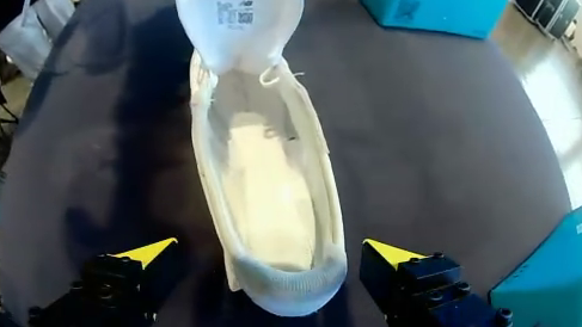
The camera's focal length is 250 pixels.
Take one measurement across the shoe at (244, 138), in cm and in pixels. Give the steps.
Real size ≈ 7.6 cm
Edge pixels: (193, 147), (319, 125)
Size in the image = √((319 - 193)² + (147 - 125)²) = 128 px
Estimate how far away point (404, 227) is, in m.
0.212
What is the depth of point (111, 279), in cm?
6.2
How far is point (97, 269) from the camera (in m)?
0.066
